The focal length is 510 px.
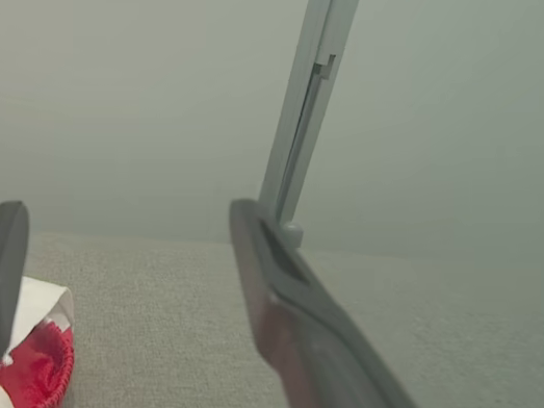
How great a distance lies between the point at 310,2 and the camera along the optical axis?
0.654 meters

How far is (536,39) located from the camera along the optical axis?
0.789 meters

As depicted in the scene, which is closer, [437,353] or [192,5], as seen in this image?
[437,353]

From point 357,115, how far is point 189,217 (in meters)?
0.277

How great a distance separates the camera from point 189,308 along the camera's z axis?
366mm

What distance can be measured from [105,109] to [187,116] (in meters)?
0.110

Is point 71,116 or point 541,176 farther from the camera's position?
point 541,176

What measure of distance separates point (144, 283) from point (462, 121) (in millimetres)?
601

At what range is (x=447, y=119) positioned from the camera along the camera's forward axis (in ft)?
2.670

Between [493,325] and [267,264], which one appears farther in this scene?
[493,325]

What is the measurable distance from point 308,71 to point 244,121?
106 mm

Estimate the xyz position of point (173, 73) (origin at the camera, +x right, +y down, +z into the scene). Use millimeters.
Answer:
(-122, -165, 637)

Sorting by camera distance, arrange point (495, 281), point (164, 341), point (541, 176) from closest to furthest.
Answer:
point (164, 341) < point (495, 281) < point (541, 176)

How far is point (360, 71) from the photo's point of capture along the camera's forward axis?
0.732m

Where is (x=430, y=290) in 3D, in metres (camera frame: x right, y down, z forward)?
(0.127, 0.071, 0.483)

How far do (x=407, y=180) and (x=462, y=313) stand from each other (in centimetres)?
41.3

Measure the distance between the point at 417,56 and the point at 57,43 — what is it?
482mm

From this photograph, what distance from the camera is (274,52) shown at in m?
0.671

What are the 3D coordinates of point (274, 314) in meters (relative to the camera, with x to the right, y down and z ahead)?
(0.000, 0.017, 0.082)

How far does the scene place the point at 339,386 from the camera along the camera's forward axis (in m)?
0.071

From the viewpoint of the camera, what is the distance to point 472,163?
2.852 ft

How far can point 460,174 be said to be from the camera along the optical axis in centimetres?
87.3

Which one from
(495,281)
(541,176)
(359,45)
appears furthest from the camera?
(541,176)
